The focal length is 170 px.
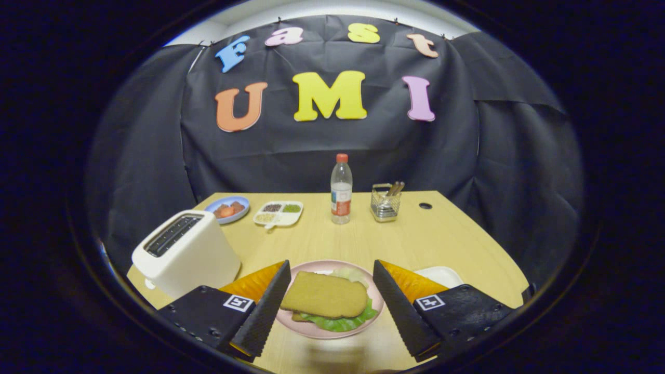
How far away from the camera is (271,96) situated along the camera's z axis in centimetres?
67.4

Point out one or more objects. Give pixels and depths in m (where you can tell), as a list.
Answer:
- wire cutlery holder [385, 203]
- toaster [184, 252]
- water bottle [341, 189]
- desk [363, 239]: 0.445 m
- pink plate [317, 331]
- leafy greens [340, 322]

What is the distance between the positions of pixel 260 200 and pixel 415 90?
1008mm

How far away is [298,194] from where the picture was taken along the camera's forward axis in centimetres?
76.0

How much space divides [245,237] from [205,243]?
0.234m

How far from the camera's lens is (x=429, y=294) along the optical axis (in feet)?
0.237

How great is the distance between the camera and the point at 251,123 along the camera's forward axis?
28.08 inches

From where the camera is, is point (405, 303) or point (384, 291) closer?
point (405, 303)

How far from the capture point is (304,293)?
0.660ft

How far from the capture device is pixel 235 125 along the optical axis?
69.6 cm

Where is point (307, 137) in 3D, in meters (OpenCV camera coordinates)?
(-0.145, -0.302, 0.778)

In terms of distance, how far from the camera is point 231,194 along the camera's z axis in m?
0.746

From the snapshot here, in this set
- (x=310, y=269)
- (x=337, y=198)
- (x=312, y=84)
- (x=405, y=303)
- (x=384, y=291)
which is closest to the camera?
(x=405, y=303)

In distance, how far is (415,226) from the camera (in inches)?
19.02

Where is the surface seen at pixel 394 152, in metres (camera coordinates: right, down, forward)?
(0.298, -0.230, 0.816)

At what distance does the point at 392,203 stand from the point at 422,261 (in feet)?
0.743

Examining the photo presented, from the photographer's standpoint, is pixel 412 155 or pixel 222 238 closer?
pixel 222 238

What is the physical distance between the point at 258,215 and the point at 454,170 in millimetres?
1046
